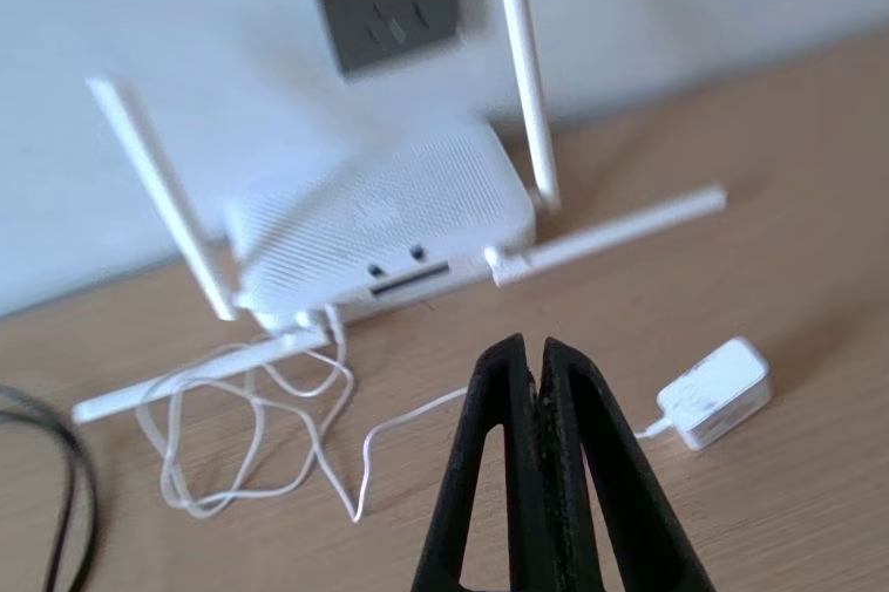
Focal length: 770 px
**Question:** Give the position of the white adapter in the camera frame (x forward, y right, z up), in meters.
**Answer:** (0.415, 0.137, 0.001)

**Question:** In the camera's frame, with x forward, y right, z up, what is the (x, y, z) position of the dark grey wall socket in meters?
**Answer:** (0.470, -0.047, 0.245)

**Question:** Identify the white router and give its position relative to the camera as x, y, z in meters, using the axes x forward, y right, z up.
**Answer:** (0.527, -0.057, 0.114)

